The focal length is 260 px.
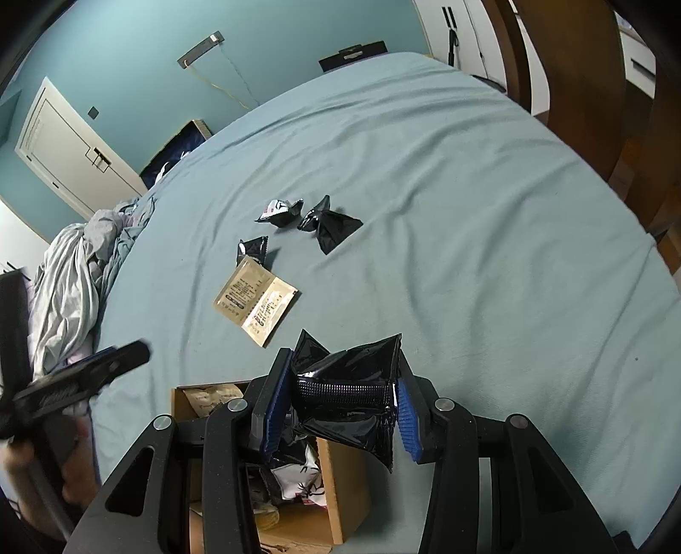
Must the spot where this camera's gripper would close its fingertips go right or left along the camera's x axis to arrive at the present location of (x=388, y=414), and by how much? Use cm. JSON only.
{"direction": "right", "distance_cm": 1.9}

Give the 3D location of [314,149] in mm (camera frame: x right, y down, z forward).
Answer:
(-46, -253, 429)

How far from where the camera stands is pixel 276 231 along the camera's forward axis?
0.362 meters

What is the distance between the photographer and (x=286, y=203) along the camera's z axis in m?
0.348

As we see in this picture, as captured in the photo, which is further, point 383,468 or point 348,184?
point 348,184

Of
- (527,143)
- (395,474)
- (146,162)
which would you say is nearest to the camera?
(395,474)

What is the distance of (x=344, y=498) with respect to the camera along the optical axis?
137 millimetres

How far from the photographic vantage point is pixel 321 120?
48.4cm

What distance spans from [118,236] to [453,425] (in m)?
1.019

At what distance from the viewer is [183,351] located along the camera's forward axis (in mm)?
333

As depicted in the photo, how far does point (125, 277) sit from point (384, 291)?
72.0 centimetres

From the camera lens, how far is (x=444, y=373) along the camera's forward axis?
0.200 metres

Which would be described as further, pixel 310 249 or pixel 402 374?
pixel 310 249

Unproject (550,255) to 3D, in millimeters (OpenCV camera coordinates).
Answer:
(209, -33, 197)

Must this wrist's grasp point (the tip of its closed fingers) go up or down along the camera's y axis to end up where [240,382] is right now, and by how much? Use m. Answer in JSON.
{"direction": "down", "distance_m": 0.039}

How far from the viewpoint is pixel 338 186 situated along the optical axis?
1.160 ft

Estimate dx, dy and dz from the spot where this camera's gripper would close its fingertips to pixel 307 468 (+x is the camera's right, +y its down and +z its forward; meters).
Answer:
(-0.026, 0.096, 0.031)

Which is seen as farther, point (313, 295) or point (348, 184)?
point (348, 184)

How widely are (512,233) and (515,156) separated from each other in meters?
0.140

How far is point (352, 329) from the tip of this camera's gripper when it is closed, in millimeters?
125

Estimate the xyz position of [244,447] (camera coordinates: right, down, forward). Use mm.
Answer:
(-29, 47, 64)

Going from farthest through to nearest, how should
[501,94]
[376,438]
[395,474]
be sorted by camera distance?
[501,94] → [395,474] → [376,438]

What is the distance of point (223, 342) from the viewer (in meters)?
0.312

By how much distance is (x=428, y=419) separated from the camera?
0.228ft

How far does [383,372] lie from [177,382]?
0.340m

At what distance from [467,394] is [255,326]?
0.239 m

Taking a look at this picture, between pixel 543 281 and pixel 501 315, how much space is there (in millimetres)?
58
